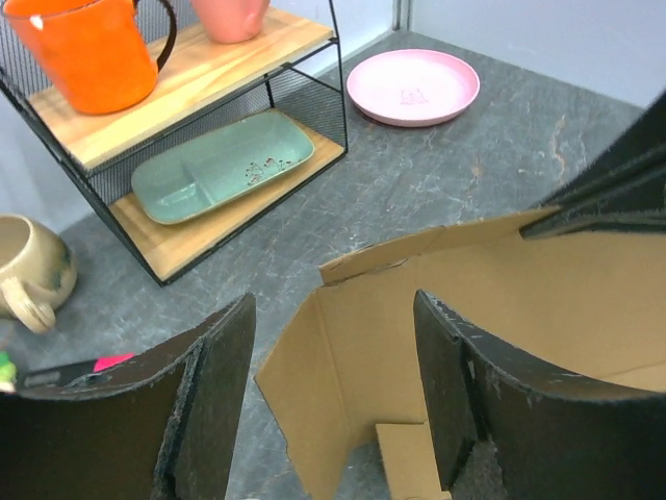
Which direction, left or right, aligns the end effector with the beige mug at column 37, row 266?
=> left
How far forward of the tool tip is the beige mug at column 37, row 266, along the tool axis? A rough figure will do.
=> 16 cm
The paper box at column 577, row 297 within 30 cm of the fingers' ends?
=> yes
